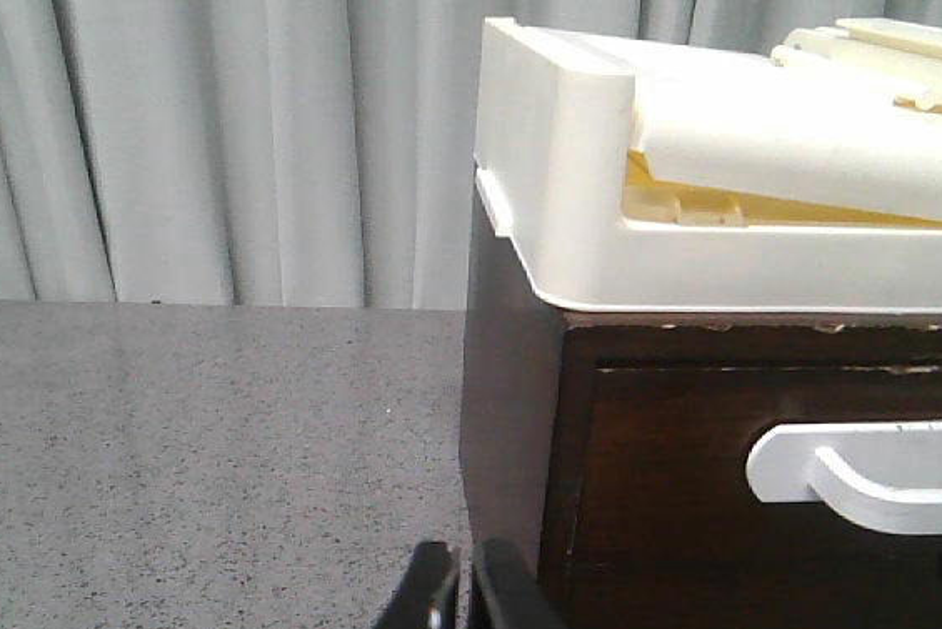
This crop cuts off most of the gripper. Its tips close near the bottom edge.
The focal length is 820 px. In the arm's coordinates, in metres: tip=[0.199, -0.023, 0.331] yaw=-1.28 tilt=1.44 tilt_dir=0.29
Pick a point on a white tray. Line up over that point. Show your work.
White tray: pixel (602, 186)
Spot straight below the gripper: below the image
Offset right in the image: about 0.041 m
Offset up in the image: about 0.153 m
Image right, in the arm's axes = (cos(yaw), sin(yaw)) = (cos(-1.28), sin(-1.28)) = (0.287, -0.958)
Image up, in the arm's axes = (-sin(yaw), cos(yaw)) = (0.958, 0.287)
Move = offset right * image right + offset up * image up = 0.041 * (0.287, -0.958) + 0.153 * (0.958, 0.287) = (0.158, 0.005) m
New position = tip + move = (0.199, -0.023) + (0.158, 0.005) = (0.357, -0.018) m
Length of the move = sqrt(0.158^2 + 0.005^2) = 0.158 m
Already lined up (within 0.02 m)? 0.158 >= 0.02, so no
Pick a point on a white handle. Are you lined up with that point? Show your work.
White handle: pixel (869, 476)
Spot straight below the gripper: below the image
Offset right in the image: about 0.137 m
Offset up in the image: about 0.136 m
Image right, in the arm's axes = (cos(yaw), sin(yaw)) = (cos(-1.28), sin(-1.28)) = (0.287, -0.958)
Image up, in the arm's axes = (-sin(yaw), cos(yaw)) = (0.958, 0.287)
Move = offset right * image right + offset up * image up = 0.137 * (0.287, -0.958) + 0.136 * (0.958, 0.287) = (0.170, -0.092) m
New position = tip + move = (0.199, -0.023) + (0.170, -0.092) = (0.369, -0.115) m
Length of the move = sqrt(0.170^2 + (-0.092)^2) = 0.193 m
Lined up (within 0.02 m)? 0.193 >= 0.02, so no
